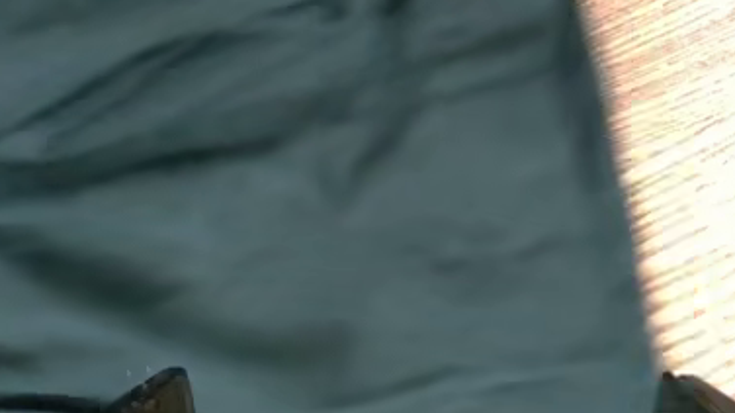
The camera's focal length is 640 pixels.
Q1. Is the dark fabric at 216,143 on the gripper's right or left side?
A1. Left

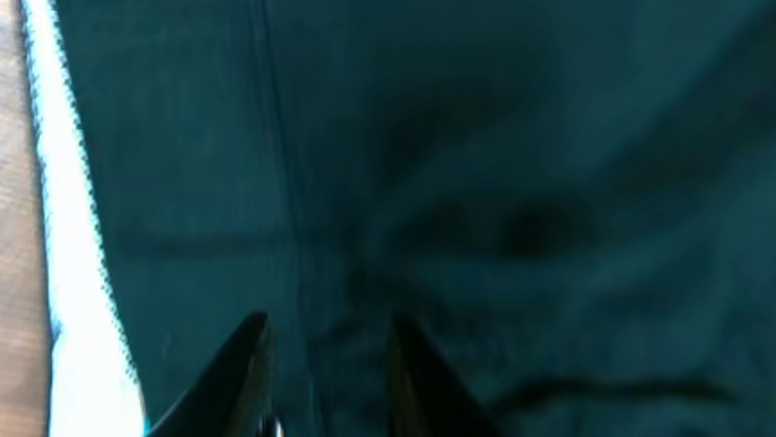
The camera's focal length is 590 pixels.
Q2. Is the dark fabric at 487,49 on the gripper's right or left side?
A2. Right

